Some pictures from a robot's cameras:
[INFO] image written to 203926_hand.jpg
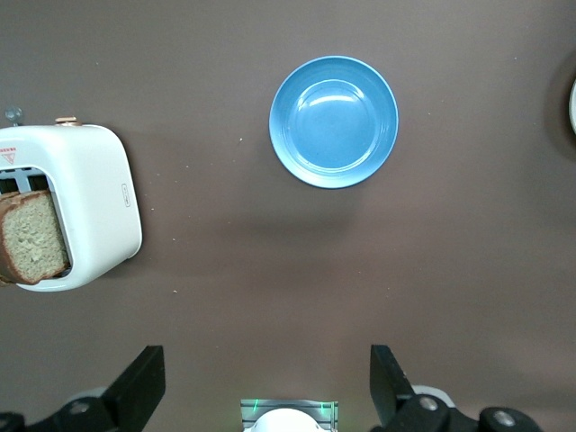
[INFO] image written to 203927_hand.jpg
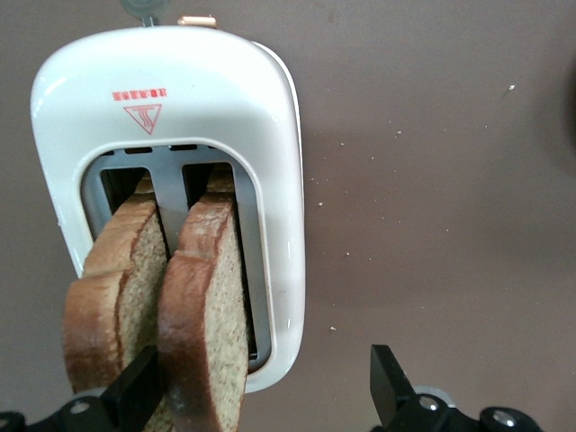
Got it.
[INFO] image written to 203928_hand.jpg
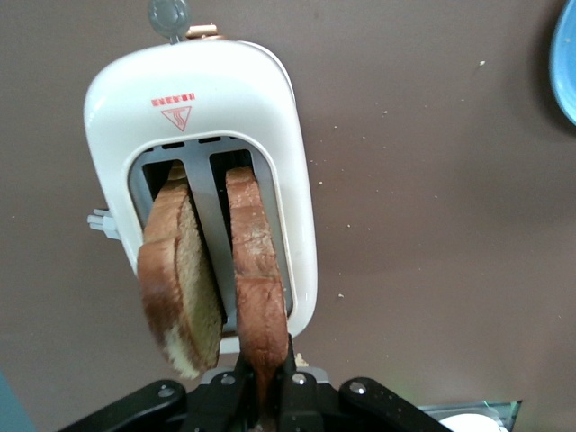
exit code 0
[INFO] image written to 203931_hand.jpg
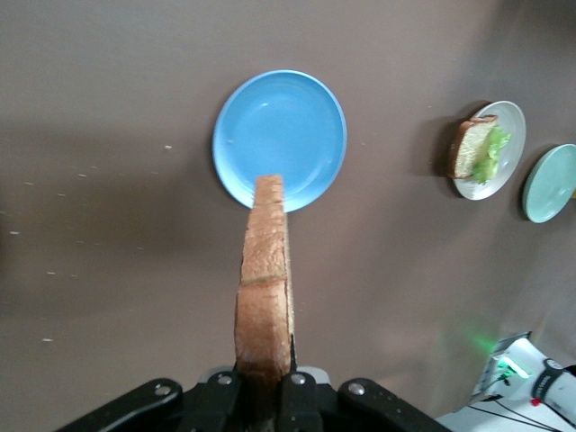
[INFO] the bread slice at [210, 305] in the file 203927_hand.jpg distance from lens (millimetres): 140
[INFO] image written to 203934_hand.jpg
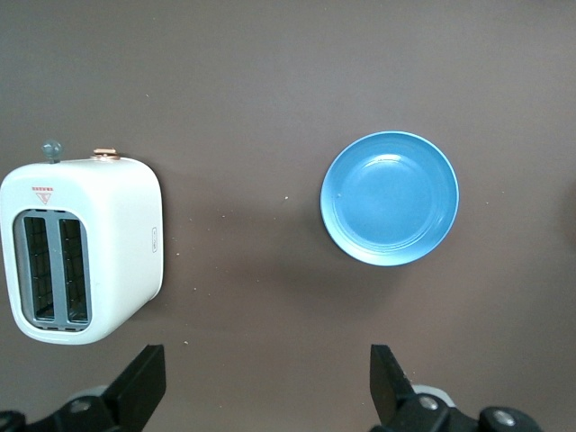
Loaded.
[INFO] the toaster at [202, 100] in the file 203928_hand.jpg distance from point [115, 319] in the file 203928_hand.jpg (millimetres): 376
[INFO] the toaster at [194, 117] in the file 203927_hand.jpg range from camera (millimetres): 156
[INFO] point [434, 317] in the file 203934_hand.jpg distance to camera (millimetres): 564
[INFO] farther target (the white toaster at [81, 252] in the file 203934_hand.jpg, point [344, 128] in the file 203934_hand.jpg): point [344, 128] in the file 203934_hand.jpg
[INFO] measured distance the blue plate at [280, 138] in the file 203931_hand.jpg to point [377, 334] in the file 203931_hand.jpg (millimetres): 516
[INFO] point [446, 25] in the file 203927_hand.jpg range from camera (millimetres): 286
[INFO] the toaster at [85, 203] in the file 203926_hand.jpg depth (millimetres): 467
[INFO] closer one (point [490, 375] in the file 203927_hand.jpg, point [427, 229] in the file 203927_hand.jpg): point [427, 229] in the file 203927_hand.jpg
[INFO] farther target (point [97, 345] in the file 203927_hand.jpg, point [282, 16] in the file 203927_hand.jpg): point [282, 16] in the file 203927_hand.jpg
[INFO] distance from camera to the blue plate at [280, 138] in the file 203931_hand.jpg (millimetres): 498
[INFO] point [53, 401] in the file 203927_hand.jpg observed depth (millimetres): 456
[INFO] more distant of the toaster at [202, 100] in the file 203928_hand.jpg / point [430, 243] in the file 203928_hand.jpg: point [430, 243] in the file 203928_hand.jpg
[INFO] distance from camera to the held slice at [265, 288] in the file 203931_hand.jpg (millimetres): 122
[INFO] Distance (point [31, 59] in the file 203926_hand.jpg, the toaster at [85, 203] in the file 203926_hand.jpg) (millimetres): 291
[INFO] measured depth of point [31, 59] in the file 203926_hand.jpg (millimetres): 559
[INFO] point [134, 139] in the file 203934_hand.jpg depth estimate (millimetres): 533
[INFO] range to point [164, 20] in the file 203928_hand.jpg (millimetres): 194
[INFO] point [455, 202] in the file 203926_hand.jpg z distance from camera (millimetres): 582
